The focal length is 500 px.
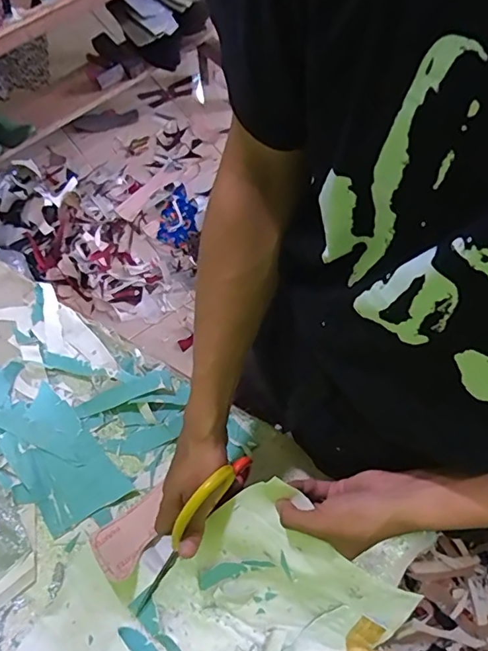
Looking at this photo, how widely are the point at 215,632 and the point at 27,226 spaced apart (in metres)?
1.531

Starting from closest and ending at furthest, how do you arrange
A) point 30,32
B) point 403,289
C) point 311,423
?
point 403,289, point 311,423, point 30,32

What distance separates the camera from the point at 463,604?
1112mm

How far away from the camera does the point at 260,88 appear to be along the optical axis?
0.339m

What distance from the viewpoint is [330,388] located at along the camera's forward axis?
1.448ft

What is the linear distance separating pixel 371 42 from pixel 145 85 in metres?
1.991

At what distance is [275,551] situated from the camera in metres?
0.466

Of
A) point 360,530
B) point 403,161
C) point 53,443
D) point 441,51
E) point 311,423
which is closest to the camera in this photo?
point 441,51

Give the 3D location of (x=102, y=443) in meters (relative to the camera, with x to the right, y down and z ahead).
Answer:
(-0.186, 0.156, 0.642)

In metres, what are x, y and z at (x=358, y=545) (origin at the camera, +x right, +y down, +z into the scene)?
(0.102, 0.197, 0.428)

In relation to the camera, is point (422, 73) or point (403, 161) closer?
point (422, 73)

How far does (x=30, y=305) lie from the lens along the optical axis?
2.414ft

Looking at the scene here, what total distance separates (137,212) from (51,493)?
130.7cm

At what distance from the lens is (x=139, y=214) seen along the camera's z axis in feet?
5.784

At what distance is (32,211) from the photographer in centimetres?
171.8

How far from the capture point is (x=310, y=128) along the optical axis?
1.021ft

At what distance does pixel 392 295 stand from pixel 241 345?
7.11 inches

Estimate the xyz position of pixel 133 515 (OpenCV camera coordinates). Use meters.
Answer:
(-0.135, 0.232, 0.584)

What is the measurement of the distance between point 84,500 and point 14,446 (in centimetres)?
11.3

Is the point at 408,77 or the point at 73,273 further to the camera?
the point at 73,273

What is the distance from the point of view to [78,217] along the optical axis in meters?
1.742

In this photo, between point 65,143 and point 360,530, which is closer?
point 360,530

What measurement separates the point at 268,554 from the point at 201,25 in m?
1.708
